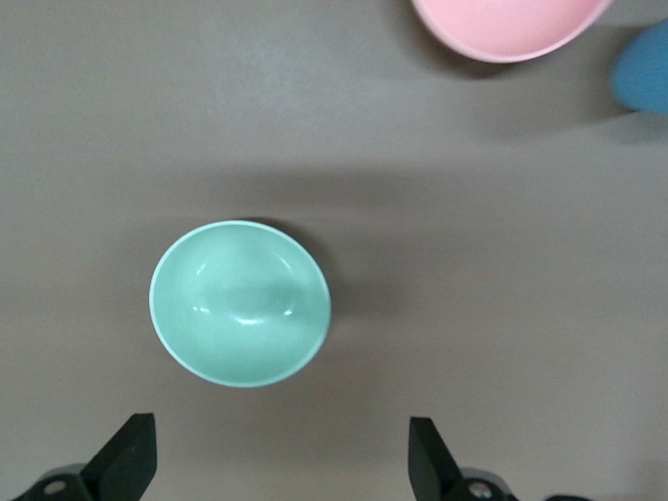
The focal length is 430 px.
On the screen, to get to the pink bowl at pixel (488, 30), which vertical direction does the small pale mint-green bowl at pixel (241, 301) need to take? up
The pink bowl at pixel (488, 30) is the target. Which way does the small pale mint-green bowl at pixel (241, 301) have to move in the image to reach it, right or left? right
